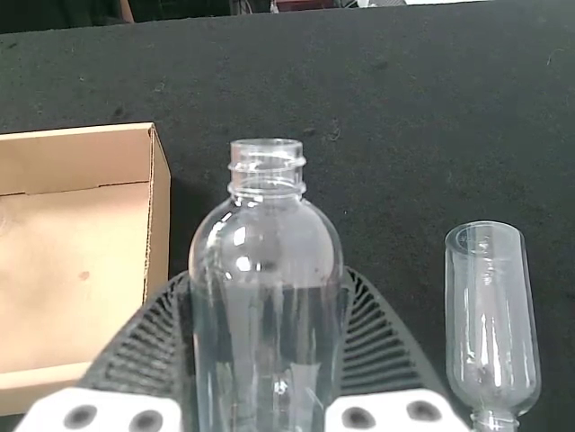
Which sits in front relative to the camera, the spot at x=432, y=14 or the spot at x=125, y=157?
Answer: The spot at x=125, y=157.
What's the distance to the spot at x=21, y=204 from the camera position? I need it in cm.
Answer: 27.7 centimetres.
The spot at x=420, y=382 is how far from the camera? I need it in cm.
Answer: 9.8 centimetres.
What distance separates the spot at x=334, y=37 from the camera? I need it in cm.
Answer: 36.3 centimetres.
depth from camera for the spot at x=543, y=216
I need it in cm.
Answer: 25.9 centimetres.
